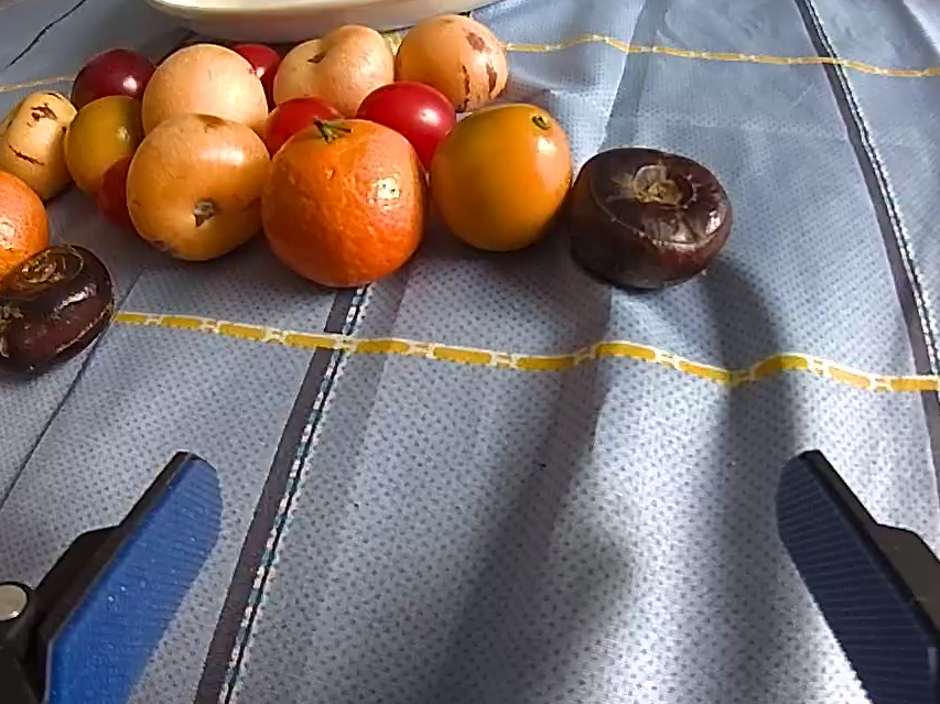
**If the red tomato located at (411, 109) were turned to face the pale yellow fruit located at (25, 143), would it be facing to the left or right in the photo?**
left

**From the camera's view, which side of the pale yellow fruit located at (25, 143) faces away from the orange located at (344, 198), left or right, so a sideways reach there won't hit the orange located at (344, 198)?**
left

